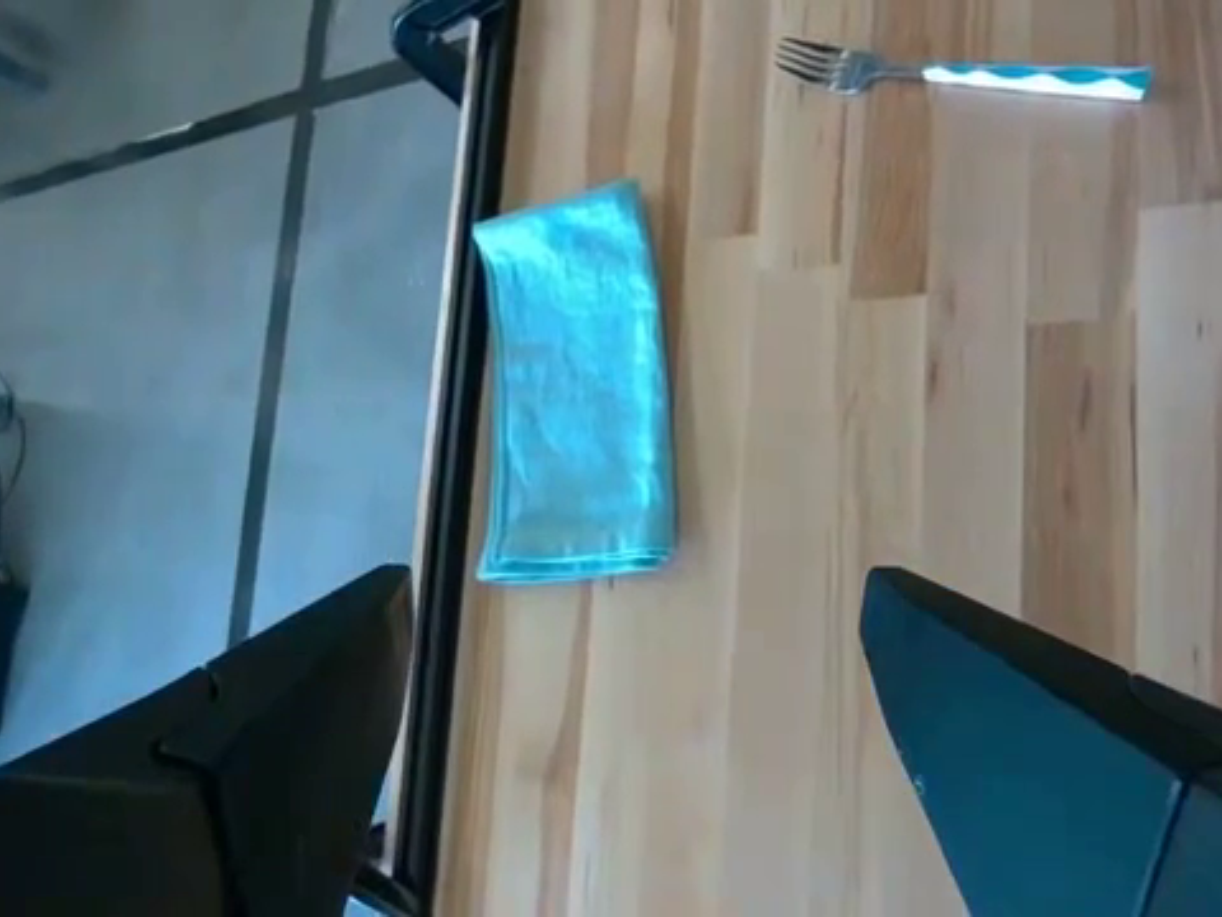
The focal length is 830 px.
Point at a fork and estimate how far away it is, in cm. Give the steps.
Position in the image: (833, 67)
Edge pixels: (776, 62), (1144, 92)
Size in the image = √((1144 - 776)² + (92 - 62)²) = 369 px
True size ≈ 18.5 cm
Depth = focal length × true size / size in the image = 830 × 18.5 / 369 = 41.6 cm
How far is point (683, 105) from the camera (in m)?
0.50
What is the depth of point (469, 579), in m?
0.54
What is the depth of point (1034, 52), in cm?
39.8
